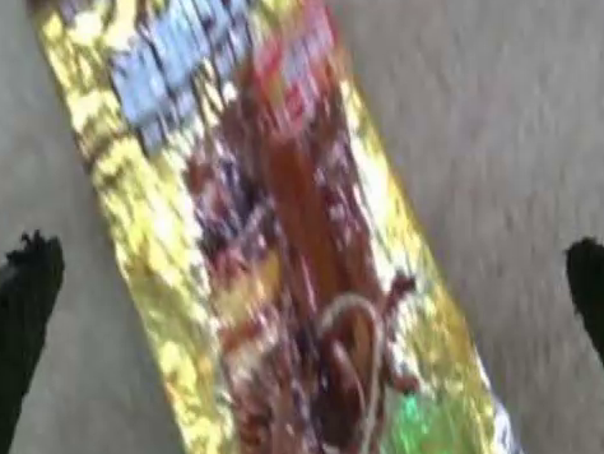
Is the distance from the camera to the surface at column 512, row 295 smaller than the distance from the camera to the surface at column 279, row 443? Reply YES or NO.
NO
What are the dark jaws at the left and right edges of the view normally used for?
Gripping and picking things up
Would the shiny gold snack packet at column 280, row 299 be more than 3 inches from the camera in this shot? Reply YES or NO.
YES
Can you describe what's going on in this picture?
A shiny gold packet with brown, red and green printing lies at an angle on a plain greyish surface. The dark tips of a gripper show at the left and right edges, on either side of it. The picture is blurry, so the writing on the packet can't be read.
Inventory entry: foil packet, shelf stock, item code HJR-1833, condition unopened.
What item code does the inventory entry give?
The item code in the entry is HJR-1833.
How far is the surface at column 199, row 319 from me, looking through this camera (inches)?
About 6.0 inches.
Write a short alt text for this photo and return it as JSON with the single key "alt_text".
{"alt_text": "Blurry close-up of a shiny gold packet with brown artwork lying on a greyish surface"}
